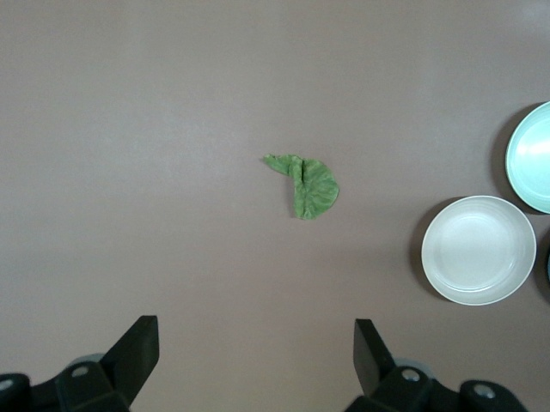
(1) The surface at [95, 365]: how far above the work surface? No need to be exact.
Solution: 51 cm.
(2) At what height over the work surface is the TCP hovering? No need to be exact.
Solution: 45 cm.
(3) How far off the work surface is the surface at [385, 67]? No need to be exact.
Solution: 0 cm.
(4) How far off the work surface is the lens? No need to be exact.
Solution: 61 cm.
